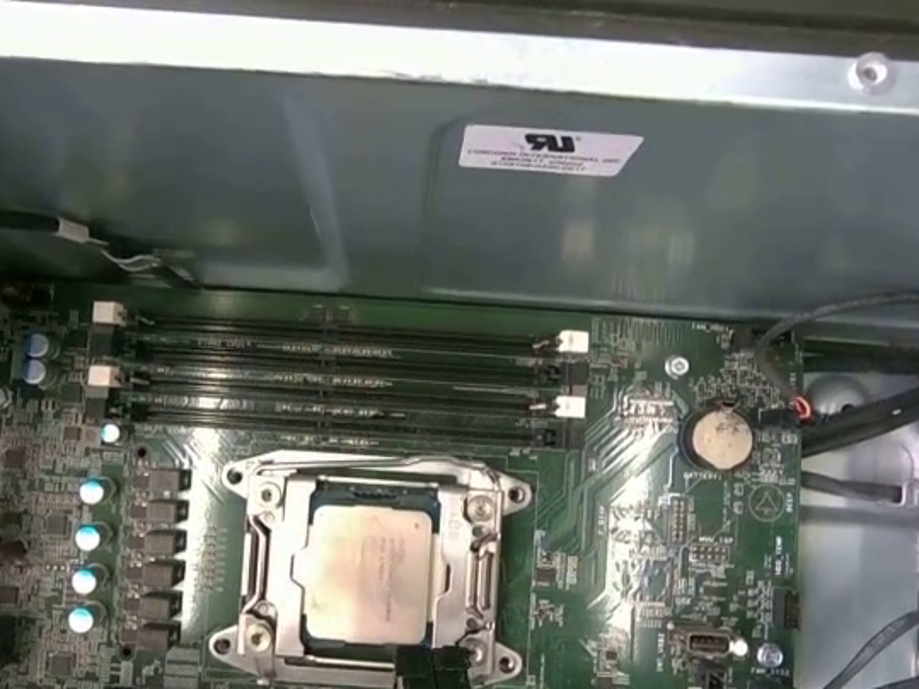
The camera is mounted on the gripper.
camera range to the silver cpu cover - 218 millimetres
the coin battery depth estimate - 221 millimetres
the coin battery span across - 23 millimetres
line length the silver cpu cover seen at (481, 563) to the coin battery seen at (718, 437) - 88 millimetres
